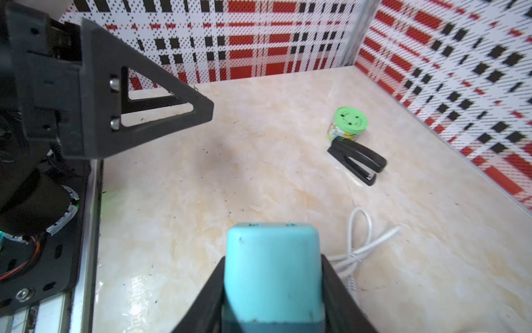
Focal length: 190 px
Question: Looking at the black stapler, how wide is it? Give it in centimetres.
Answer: 5.0 cm.

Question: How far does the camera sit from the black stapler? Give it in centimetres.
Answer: 36.0 cm.

